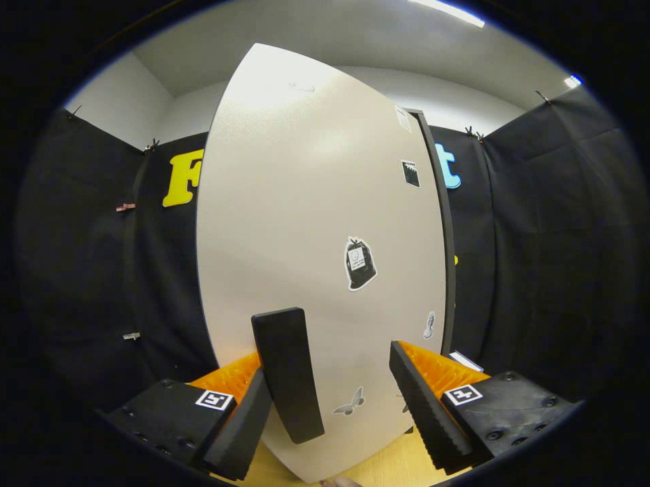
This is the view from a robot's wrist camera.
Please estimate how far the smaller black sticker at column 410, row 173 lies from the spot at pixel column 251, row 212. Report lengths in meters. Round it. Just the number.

0.24

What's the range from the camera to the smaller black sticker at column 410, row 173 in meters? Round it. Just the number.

0.29

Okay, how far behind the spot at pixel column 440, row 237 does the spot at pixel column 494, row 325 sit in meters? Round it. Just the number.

0.48

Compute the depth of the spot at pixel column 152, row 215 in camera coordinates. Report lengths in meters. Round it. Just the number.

0.82

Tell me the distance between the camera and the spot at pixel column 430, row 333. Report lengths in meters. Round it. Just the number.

0.28

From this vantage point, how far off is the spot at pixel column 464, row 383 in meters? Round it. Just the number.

0.07

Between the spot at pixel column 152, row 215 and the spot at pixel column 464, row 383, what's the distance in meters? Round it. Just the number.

1.19

